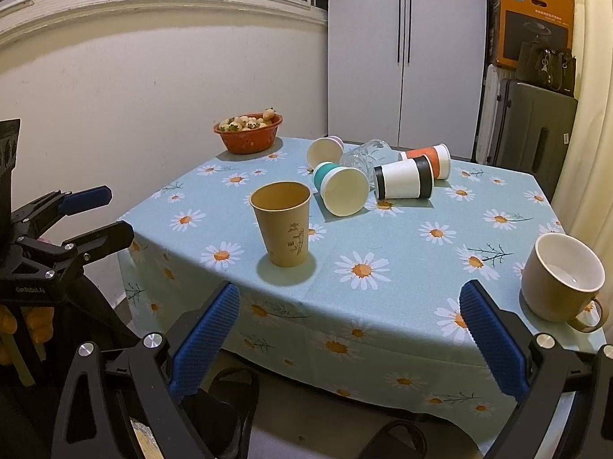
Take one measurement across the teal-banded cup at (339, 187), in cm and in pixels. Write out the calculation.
Real size ≈ 7.2 cm
Edge pixels: (333, 214), (345, 166)
Size in the image = √((345 − 333)² + (214 − 166)²) = 49 px
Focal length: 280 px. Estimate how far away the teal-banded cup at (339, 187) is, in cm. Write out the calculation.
Depth = focal length × real size ÷ size in the image = 280 × 7.2 ÷ 49 = 41.1 cm
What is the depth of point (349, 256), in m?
0.343
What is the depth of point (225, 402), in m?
0.428
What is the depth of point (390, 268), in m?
0.326
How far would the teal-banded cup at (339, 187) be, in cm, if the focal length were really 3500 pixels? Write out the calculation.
Depth = focal length × real size ÷ size in the image = 3500 × 7.2 ÷ 49 = 514.3 cm
